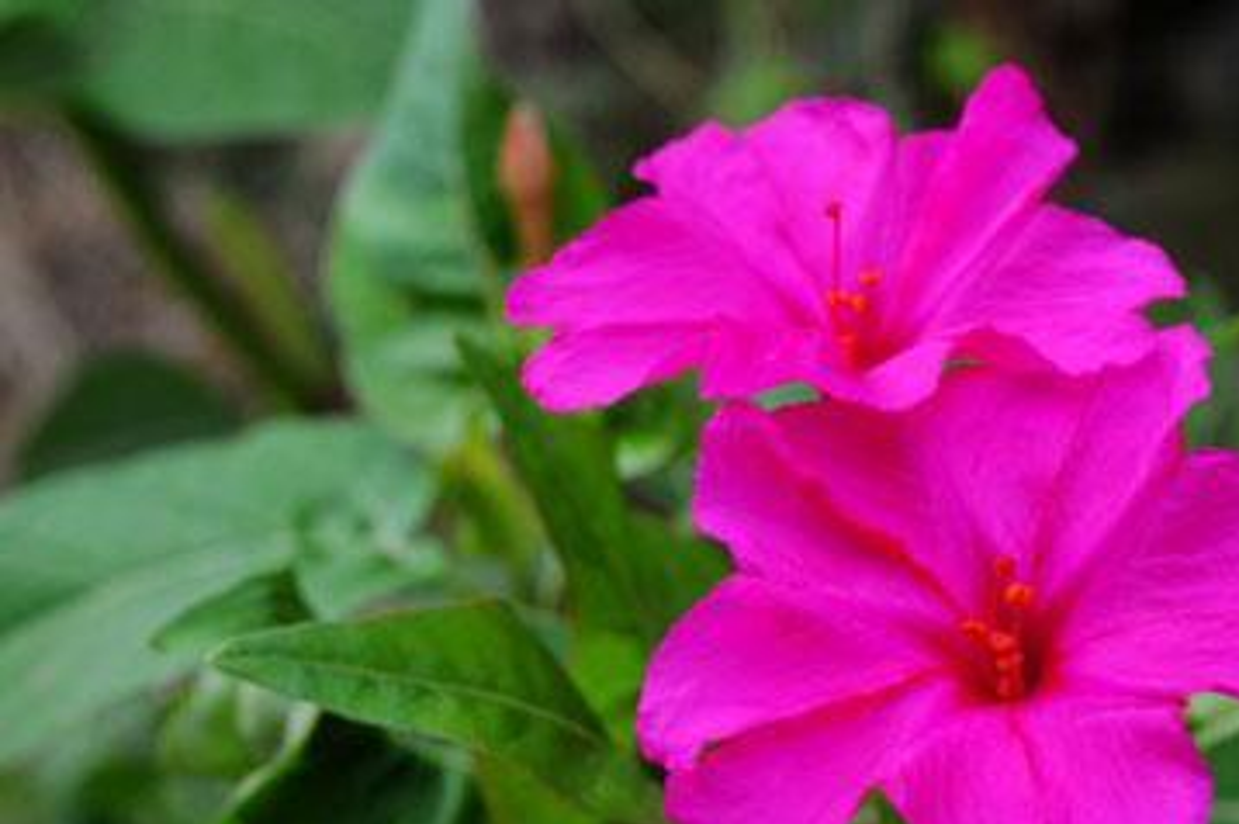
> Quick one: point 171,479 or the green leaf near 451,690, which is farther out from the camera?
point 171,479
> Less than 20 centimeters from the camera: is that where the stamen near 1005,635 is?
yes
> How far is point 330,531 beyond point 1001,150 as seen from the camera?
about 3.3 centimeters
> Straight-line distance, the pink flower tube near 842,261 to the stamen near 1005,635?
about 2.0 centimeters
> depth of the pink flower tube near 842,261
about 13.9 centimeters
